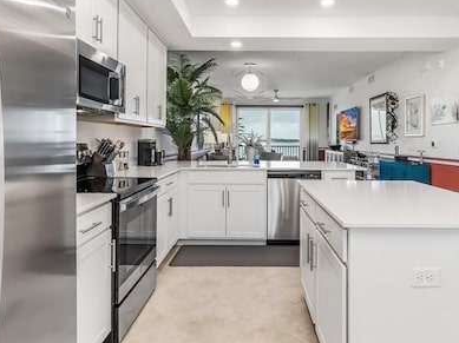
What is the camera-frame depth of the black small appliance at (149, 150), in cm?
398.2
